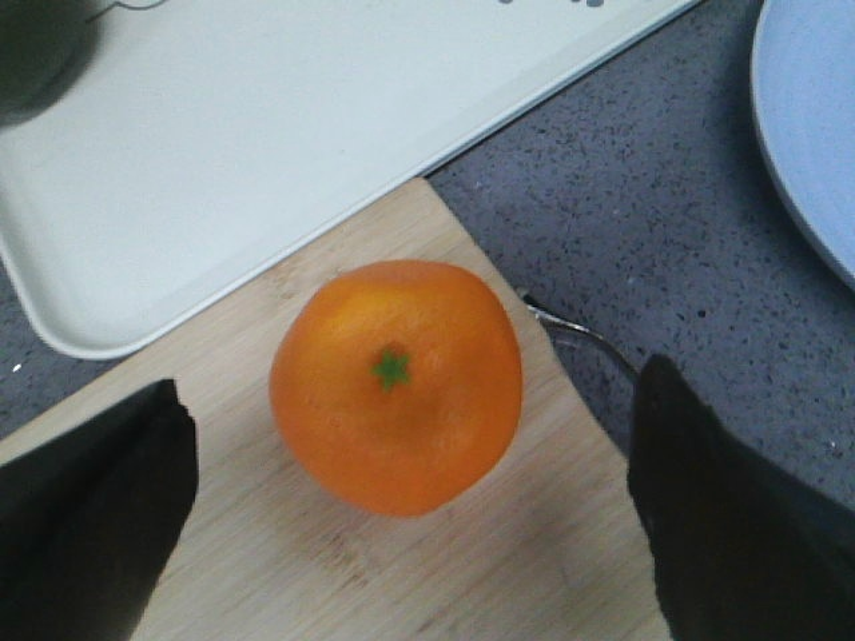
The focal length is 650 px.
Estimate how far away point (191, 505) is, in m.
0.100
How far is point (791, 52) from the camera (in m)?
0.266
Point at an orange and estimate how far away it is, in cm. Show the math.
Location: (396, 373)
Edges: (310, 473), (492, 291)
Span in pixels = √((492 − 310)² + (473 − 291)²) = 257 px
Real span ≈ 7.5 cm
Distance from the camera = focal length × real span / span in pixels = 650 × 7.5 / 257 = 19.0 cm
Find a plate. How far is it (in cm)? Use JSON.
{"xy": [803, 59], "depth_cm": 27.0}
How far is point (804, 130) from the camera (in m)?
0.261
